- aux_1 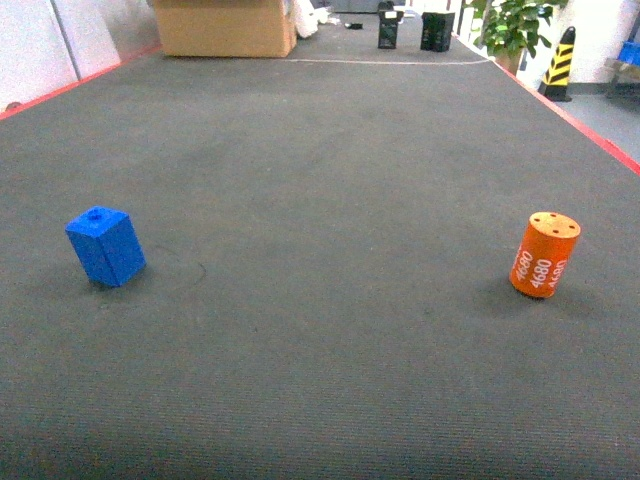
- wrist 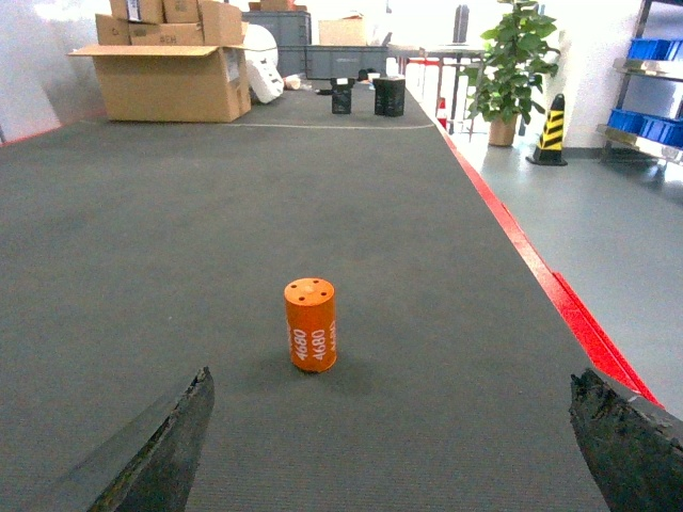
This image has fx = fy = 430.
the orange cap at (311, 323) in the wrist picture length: 8.8 cm
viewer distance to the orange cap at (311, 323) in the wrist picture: 36.7 cm
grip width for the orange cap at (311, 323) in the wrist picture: 4.2 cm
